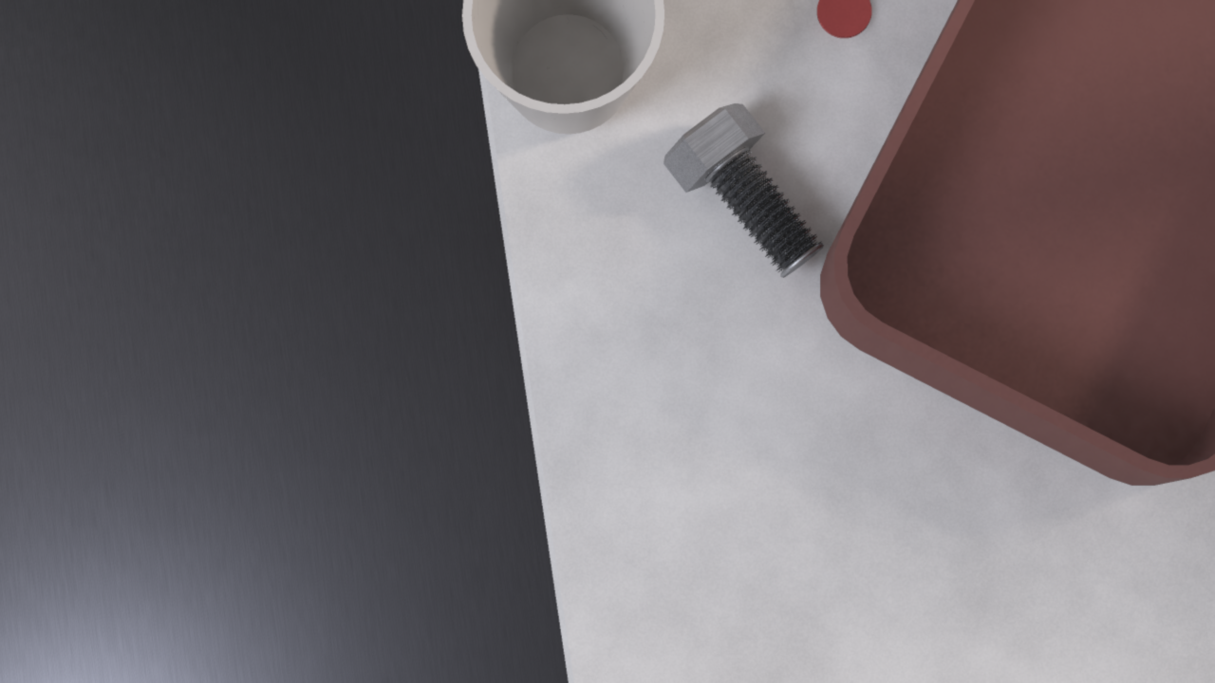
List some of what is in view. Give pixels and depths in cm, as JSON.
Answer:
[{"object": "bolt", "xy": [741, 183], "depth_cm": 75.8}]

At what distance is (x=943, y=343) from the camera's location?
769 mm

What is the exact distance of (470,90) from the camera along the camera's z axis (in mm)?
1626

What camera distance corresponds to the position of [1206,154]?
77.7 centimetres

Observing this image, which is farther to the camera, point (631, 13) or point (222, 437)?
point (222, 437)

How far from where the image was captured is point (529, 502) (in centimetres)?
159.0

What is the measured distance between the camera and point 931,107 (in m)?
0.779

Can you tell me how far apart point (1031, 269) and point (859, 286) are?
0.062 meters

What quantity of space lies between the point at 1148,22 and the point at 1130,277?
95 mm

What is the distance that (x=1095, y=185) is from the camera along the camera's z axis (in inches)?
30.53

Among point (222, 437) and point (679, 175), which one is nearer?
point (679, 175)

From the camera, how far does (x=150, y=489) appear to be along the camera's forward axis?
5.220 feet

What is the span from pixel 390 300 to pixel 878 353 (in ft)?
2.916

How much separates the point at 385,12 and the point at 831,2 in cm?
89.3

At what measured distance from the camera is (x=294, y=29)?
1.632m

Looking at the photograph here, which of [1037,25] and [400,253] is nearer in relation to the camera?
[1037,25]

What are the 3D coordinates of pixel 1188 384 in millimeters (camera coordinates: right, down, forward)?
(209, 15, 767)

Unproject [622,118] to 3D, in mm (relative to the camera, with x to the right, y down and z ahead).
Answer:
(5, -82, 783)
